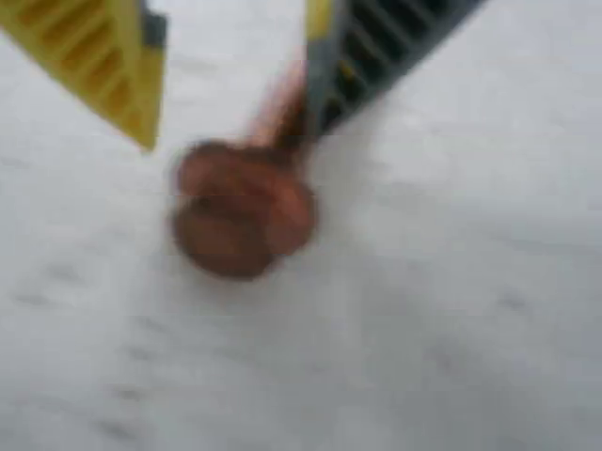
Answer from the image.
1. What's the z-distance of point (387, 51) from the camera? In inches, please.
Maybe 3.0 inches.
